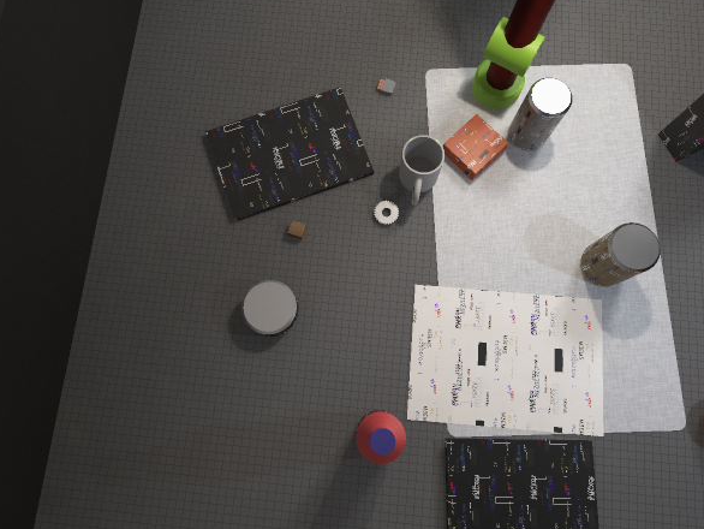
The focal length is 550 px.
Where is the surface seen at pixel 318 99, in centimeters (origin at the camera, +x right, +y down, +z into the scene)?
(-5.7, -28.3, 95.3)

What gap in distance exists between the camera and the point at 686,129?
875 millimetres

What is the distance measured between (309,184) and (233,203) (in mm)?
128

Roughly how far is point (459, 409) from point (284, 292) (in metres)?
0.32

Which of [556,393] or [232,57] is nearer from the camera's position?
[556,393]

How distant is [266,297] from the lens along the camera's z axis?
0.85 m

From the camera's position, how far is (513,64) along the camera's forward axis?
2.752 ft

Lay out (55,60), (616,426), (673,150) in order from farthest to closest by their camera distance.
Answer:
(673,150), (616,426), (55,60)

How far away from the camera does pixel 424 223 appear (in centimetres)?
91.1

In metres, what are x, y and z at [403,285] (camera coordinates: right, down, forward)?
(0.082, 0.034, 0.887)

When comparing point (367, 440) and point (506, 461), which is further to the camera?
point (506, 461)

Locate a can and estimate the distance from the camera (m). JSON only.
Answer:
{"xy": [269, 308], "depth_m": 0.846}

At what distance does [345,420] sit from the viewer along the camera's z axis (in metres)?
0.84

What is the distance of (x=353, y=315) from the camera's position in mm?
877

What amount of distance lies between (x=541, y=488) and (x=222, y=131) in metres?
0.75

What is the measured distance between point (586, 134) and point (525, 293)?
11.93 inches

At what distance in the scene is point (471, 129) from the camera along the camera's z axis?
91.7cm

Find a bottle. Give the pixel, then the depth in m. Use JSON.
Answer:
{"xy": [380, 437], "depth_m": 0.642}

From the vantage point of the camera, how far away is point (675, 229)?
902 millimetres
